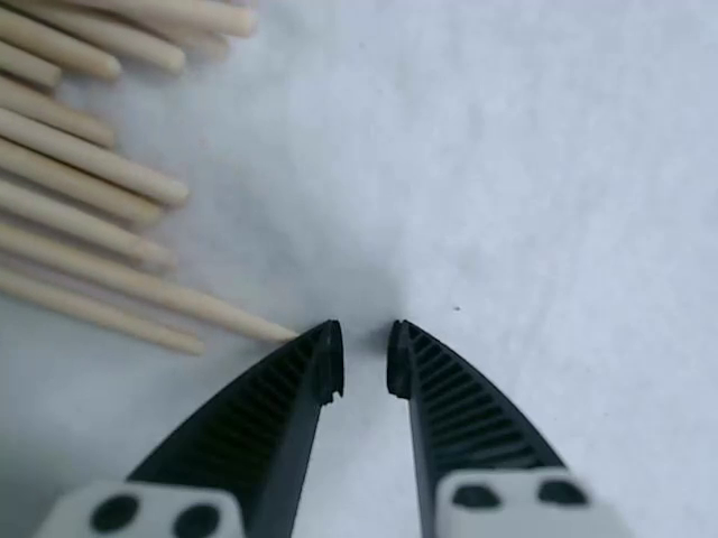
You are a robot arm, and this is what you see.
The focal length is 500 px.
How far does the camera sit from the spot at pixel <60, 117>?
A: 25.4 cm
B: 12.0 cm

B: 12.0 cm

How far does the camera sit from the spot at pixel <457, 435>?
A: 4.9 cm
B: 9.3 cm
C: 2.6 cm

B: 9.3 cm

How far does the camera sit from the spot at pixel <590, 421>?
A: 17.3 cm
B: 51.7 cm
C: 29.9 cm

A: 17.3 cm

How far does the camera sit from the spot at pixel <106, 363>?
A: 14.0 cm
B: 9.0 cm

A: 14.0 cm

